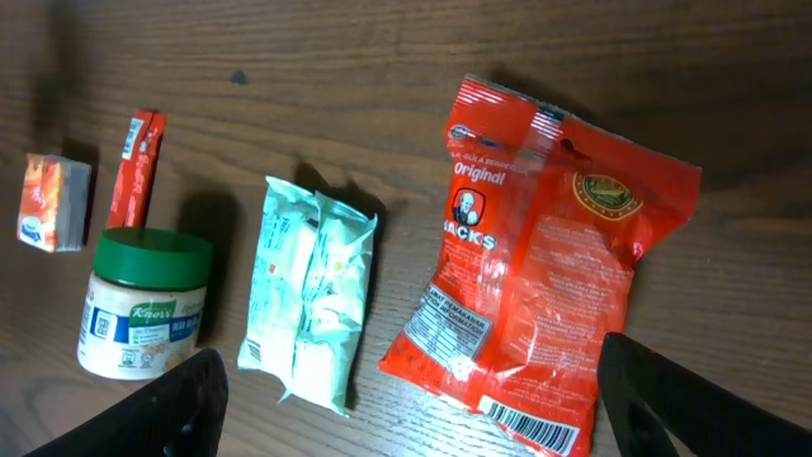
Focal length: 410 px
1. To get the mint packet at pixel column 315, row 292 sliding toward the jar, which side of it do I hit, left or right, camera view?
Right
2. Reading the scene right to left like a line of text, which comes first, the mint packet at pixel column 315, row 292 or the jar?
The mint packet
